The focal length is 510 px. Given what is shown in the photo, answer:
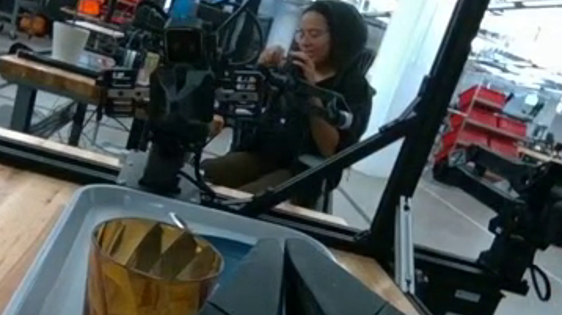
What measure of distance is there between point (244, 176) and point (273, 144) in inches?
6.76

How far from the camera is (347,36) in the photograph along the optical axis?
1.922 meters

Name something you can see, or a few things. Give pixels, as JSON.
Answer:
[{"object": "seated person", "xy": [316, 86]}]

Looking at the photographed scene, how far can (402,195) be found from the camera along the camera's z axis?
0.811 m

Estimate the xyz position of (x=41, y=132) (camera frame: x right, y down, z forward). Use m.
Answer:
(-0.943, -0.099, 1.930)

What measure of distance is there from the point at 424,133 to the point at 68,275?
553mm

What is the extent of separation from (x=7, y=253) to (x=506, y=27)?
5.300 meters

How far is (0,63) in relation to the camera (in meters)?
1.652

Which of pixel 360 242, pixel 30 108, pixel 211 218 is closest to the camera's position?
pixel 211 218

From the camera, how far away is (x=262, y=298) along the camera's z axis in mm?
75

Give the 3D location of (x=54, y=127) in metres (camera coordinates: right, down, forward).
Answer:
(-0.926, -0.122, 2.005)

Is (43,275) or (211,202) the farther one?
(211,202)

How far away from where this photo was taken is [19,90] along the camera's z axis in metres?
1.717

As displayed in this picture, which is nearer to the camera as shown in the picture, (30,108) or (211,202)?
(211,202)

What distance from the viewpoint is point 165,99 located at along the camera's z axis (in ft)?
1.841

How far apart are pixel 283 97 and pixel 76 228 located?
4.763 ft

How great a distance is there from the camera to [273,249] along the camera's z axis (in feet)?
0.321

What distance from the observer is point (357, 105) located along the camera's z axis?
77.23 inches
